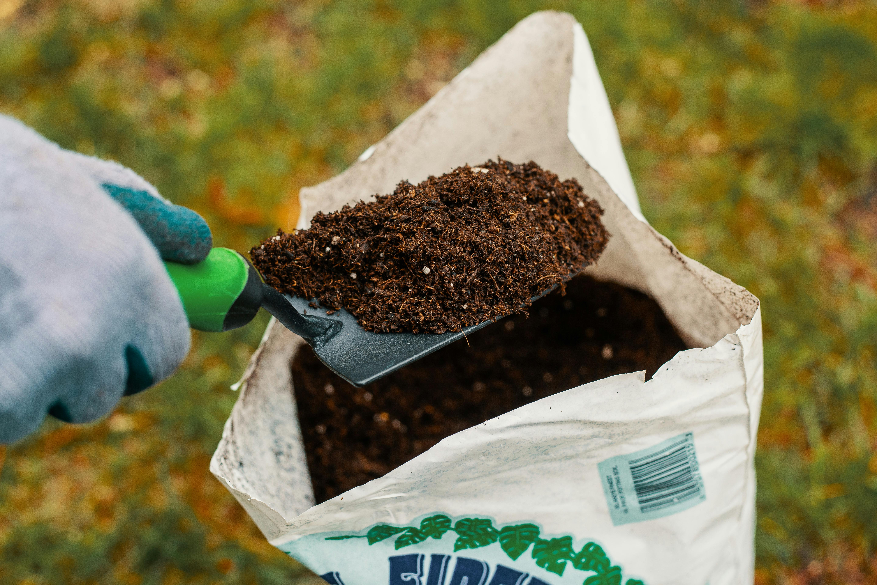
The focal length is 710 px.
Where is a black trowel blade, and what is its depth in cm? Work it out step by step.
Position in the image: (374, 347)
Edges: (314, 347), (488, 325)
Apparent span = √((488 - 314)² + (347 - 325)²) = 175 px
Real span ≈ 8.6 cm
Distance from the camera = focal length · real span / apparent span = 710 · 8.6 / 175 = 34.9 cm
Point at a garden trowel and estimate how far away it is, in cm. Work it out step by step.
Position in the image: (328, 338)
Edges: (168, 272), (417, 359)
Apparent span = √((417 - 168)² + (359 - 272)²) = 264 px
Real span ≈ 12.8 cm
Distance from the camera = focal length · real span / apparent span = 710 · 12.8 / 264 = 34.4 cm
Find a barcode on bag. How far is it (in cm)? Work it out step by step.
Position in the image: (652, 481)
Edges: (606, 498), (697, 464)
Apparent span = √((697 - 606)² + (498 - 464)²) = 97 px
Real span ≈ 4.8 cm
Distance from the camera = focal length · real span / apparent span = 710 · 4.8 / 97 = 35.1 cm
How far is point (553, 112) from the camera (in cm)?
44.7
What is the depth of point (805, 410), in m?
0.53
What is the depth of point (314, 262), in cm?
36.6
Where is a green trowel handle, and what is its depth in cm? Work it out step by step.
Position in the image: (217, 290)
Edges: (168, 273), (260, 303)
Apparent span = √((260 - 168)² + (303 - 273)²) = 97 px
Real span ≈ 4.3 cm
Distance from the camera = focal length · real span / apparent span = 710 · 4.3 / 97 = 31.5 cm
